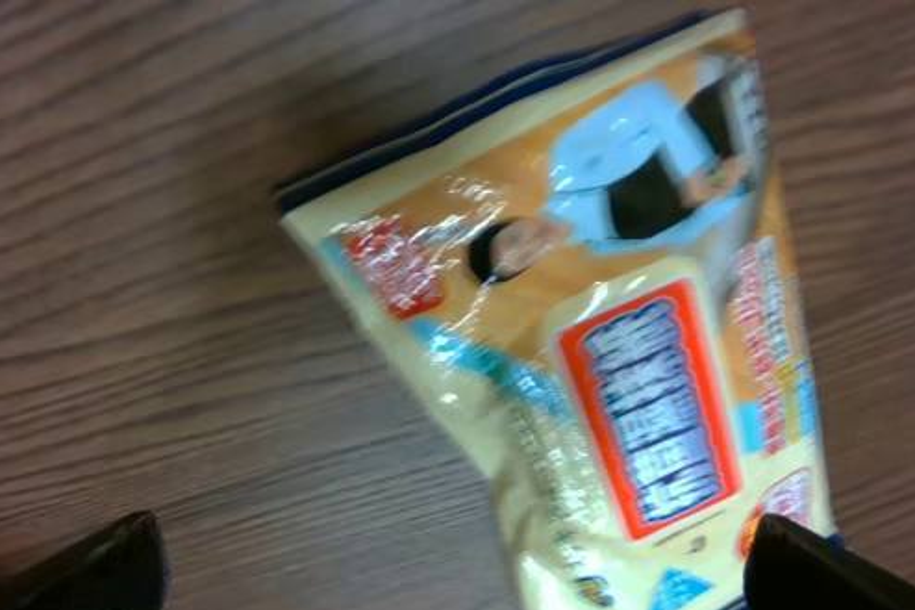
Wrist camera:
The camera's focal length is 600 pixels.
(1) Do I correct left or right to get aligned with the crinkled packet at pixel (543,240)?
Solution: Right.
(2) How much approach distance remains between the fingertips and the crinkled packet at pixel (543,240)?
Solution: 8.0 cm.
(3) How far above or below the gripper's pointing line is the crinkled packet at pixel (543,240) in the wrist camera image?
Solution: 2.8 cm up.
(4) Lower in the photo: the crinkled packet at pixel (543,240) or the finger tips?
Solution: The finger tips.
